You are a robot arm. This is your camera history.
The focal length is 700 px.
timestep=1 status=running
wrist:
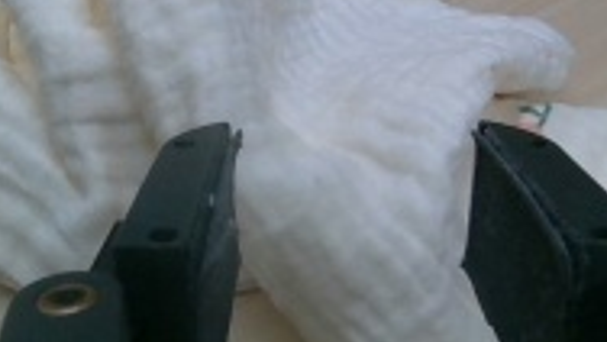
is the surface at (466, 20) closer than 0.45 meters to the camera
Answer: Yes.
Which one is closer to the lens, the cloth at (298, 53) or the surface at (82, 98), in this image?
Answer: The surface at (82, 98) is the nearer one.
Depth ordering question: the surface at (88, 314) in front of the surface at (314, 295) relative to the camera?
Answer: Yes.
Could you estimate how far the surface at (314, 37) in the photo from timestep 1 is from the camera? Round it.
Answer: The depth is 0.20 meters.
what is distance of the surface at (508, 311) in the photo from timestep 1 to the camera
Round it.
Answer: 0.09 meters.
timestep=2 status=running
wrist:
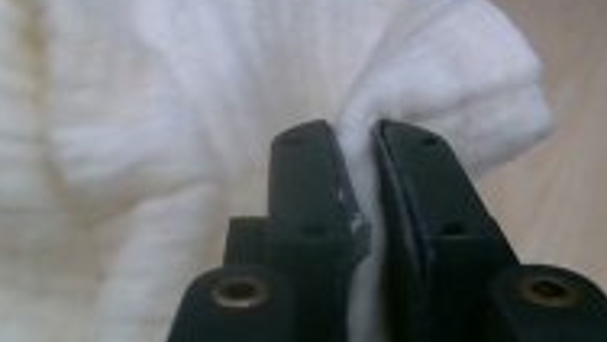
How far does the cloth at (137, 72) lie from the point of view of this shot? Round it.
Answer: It's about 0.15 meters away.
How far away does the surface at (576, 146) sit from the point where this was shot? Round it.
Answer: 0.24 meters.
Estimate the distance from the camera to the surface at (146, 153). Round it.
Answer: Around 0.13 meters.
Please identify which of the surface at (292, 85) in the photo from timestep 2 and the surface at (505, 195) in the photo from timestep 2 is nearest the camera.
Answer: The surface at (292, 85) in the photo from timestep 2 sits closer.
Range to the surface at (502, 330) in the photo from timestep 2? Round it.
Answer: The surface at (502, 330) in the photo from timestep 2 sits about 0.07 meters away.
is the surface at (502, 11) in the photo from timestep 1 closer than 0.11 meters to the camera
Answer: No.
